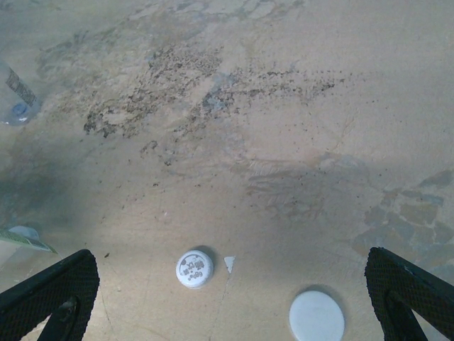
<question>Suppose a depth-based mist overlay is applied to the picture. Which of the label near column 15, row 83 or the smooth white plastic cap near column 317, row 320 would be hidden less by the mist? Format: JSON</question>
<answer>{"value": "the smooth white plastic cap"}</answer>
<question>If someone said the smooth white plastic cap near column 317, row 320 is nearer the camera than the label near column 15, row 83, would they be wrong or right? Format: JSON</question>
<answer>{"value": "right"}</answer>
<question>For a viewer looking at a mirror reflection of this photo, which item sits on the right-hand side, the label near column 15, row 83 or the smooth white plastic cap near column 317, row 320? Format: JSON</question>
<answer>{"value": "the label"}</answer>
<question>Which direction, right or left, is a sideways-moving arm going if it passes over the smooth white plastic cap near column 317, row 320 before the label near column 15, row 83? Format: JSON</question>
<answer>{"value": "left"}</answer>
